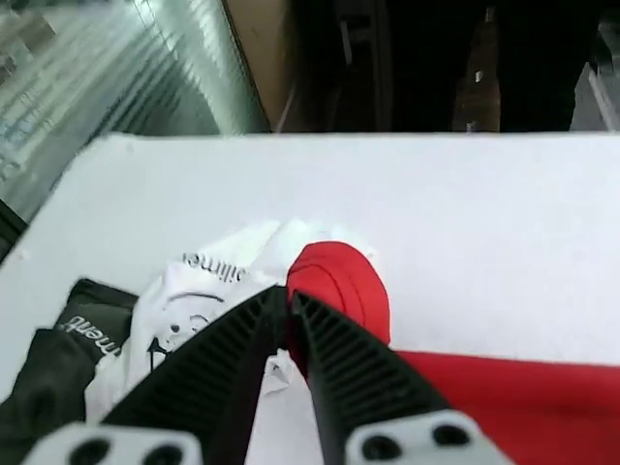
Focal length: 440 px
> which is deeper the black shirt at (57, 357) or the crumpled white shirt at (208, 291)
I'd go with the crumpled white shirt.
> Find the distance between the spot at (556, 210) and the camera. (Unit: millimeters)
Close to 451 mm.
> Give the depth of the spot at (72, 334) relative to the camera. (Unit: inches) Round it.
Estimated at 15 in.
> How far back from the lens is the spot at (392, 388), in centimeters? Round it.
Approximately 9 cm.
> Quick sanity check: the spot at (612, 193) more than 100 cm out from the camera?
no
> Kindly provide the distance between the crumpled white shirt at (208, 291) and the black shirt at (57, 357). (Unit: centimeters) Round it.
roughly 14 cm
